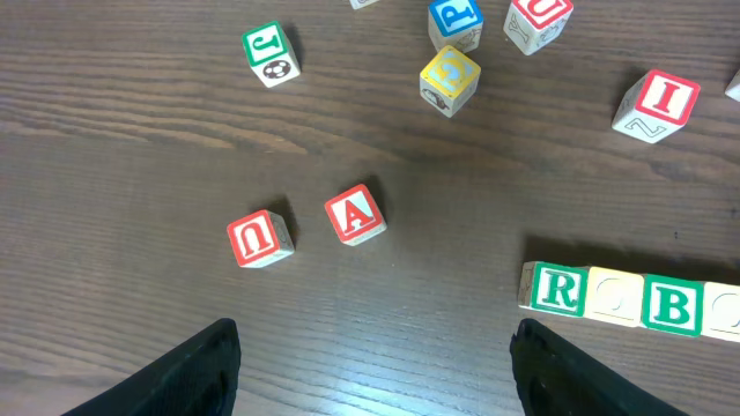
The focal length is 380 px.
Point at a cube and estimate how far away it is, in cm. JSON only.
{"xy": [271, 57], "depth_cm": 27.2}
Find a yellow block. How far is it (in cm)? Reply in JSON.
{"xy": [451, 73], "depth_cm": 25.0}
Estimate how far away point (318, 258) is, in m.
0.27
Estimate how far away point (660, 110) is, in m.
0.23
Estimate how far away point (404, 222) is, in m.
0.27
